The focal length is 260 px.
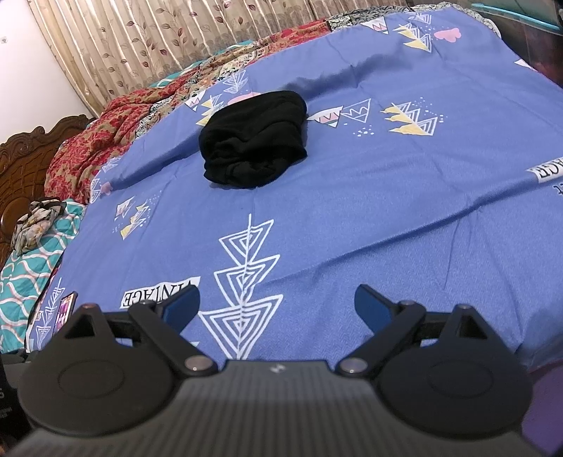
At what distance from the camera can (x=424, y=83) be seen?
42.7 cm

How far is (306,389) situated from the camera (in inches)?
1.90

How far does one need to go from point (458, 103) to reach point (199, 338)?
0.535m

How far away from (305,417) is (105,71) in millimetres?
1785

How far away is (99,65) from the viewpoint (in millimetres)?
1088

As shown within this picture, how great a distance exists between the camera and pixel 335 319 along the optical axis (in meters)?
0.213

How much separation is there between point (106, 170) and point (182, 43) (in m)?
0.807

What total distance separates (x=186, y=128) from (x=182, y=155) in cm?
7.7

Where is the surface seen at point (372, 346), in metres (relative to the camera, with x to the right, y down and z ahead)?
(0.026, 0.033, 0.062)

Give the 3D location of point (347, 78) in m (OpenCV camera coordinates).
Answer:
(0.168, -0.342, 0.529)

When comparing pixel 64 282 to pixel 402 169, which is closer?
pixel 402 169

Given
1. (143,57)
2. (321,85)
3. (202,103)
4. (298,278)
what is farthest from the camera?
(143,57)

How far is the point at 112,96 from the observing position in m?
1.263

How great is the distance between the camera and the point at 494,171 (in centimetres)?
22.4

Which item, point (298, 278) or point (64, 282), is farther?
point (64, 282)

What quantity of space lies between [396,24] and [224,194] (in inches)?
26.30

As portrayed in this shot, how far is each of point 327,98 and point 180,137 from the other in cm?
40.0

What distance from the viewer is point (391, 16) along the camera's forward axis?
0.524 meters

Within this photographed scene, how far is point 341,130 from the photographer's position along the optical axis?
426mm

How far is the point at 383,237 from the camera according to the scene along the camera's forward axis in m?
0.244

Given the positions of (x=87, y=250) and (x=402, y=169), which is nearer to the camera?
(x=402, y=169)

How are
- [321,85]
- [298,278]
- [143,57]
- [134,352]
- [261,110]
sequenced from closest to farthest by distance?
1. [134,352]
2. [298,278]
3. [261,110]
4. [321,85]
5. [143,57]

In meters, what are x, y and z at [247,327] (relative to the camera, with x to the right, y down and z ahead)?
(-0.027, 0.101, 0.245)
